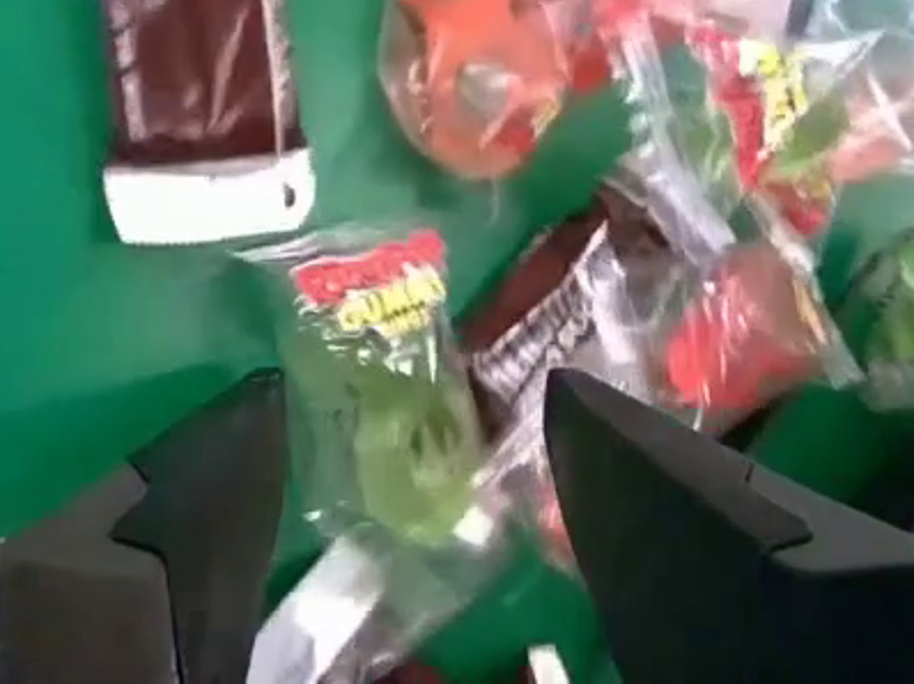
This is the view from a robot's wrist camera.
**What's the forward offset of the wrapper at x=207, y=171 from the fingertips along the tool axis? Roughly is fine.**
10 mm

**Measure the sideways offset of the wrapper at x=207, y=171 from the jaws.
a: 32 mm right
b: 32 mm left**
b

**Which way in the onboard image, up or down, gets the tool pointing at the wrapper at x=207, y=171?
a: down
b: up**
b

